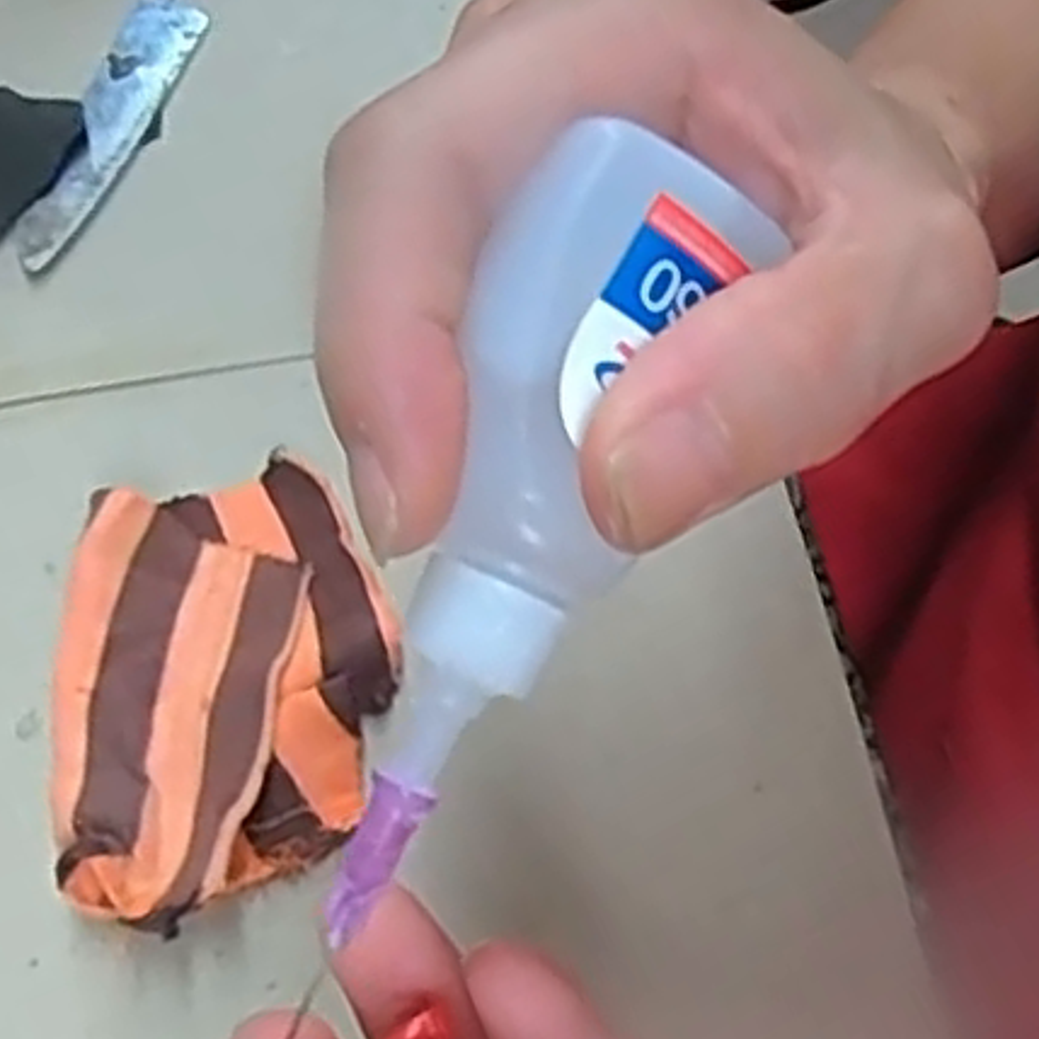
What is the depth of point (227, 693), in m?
0.290
